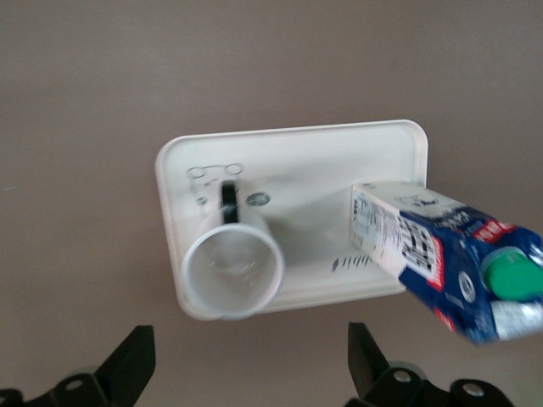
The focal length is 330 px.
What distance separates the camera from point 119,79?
328mm

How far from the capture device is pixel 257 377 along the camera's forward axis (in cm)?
44.3

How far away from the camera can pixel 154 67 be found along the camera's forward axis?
329 mm

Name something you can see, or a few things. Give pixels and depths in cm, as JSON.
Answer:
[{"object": "milk", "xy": [441, 254], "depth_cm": 25.4}, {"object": "cup", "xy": [233, 270], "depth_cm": 39.4}, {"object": "tray", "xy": [296, 165], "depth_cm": 37.3}]

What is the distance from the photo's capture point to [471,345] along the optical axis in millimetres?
481

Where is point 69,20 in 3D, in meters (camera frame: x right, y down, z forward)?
(-0.194, -0.177, 0.309)

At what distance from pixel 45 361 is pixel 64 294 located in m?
0.10

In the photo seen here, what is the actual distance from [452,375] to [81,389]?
546 mm

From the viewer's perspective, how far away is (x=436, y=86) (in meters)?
0.37

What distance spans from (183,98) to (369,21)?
0.21m

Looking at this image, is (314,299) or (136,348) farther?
(314,299)

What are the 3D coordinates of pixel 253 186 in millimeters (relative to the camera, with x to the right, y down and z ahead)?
(-24, -24, 373)

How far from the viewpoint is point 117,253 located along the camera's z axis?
373 mm

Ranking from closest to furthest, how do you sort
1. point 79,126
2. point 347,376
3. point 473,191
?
1. point 79,126
2. point 473,191
3. point 347,376

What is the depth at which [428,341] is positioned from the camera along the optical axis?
0.47 m

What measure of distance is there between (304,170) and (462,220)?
0.565ft

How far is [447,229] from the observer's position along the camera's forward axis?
0.816ft

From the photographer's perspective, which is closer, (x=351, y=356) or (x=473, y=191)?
(x=351, y=356)
